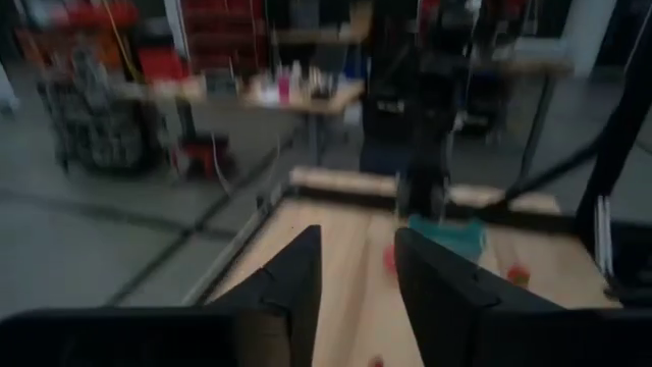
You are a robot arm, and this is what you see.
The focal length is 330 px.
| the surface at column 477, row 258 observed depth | 0.67 m |
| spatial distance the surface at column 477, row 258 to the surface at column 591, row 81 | 6.33 m |
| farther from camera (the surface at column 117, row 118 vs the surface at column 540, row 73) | The surface at column 117, row 118 |
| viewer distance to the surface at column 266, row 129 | 4.18 m |
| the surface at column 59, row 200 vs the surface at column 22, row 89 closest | The surface at column 59, row 200 |
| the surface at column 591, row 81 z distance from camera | 5.26 m |
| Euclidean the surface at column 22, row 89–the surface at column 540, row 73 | 6.26 m |
